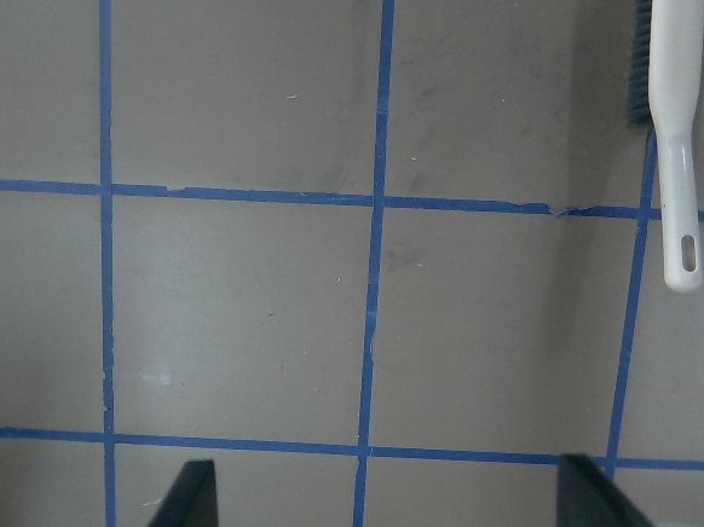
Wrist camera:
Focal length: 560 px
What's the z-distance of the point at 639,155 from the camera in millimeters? Roughly 497 mm from the viewpoint.
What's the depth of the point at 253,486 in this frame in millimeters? Somewhere near 543 mm.
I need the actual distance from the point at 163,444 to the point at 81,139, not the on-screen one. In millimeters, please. I get 294 mm.
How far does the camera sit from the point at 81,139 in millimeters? 494 mm from the camera.
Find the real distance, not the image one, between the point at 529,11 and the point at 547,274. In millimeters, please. Around 228 mm, point to point.
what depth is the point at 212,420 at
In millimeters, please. The depth is 533 mm.
